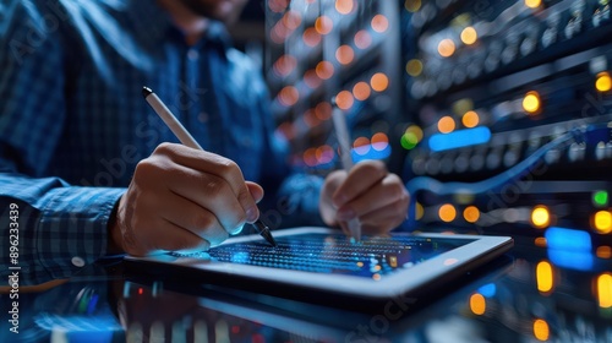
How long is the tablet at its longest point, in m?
0.217
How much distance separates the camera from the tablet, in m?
0.305
